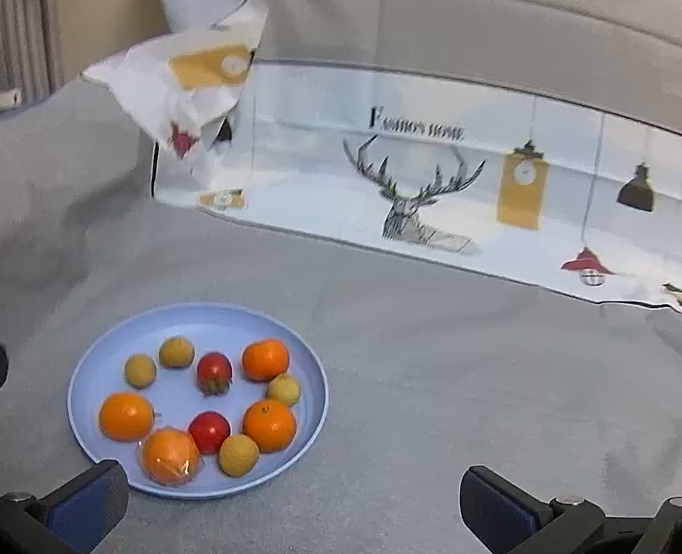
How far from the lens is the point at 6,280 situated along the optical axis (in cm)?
36.0

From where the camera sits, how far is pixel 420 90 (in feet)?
2.076

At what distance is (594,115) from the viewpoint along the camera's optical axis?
0.588 m

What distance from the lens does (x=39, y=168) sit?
1.309 feet

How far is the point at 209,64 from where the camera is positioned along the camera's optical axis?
0.618 meters

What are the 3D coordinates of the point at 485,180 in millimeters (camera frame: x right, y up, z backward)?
(191, 130, -657)

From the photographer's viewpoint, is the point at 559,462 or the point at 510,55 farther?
the point at 510,55

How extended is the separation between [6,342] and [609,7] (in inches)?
30.18

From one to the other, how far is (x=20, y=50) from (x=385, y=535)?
1.005 meters

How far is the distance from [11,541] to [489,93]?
0.666 meters

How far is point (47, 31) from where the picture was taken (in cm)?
85.1

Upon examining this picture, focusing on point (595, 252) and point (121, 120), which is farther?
point (595, 252)

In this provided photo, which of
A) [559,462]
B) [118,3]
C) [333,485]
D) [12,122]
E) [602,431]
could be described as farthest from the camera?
[118,3]

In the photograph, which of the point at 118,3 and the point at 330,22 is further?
the point at 118,3

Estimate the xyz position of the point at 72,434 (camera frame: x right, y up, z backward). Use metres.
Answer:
(-0.192, -0.109, -0.321)

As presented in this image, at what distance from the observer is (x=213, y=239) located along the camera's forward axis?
564 mm

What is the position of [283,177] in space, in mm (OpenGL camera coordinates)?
(-77, 136, -692)

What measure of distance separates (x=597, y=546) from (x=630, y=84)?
66.2cm

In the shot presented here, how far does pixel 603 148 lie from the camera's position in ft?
1.965

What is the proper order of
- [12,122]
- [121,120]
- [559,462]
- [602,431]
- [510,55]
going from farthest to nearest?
[510,55], [121,120], [12,122], [602,431], [559,462]

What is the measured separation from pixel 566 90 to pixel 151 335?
1.849 ft

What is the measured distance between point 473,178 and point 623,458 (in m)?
0.412

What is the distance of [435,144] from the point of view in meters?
0.655
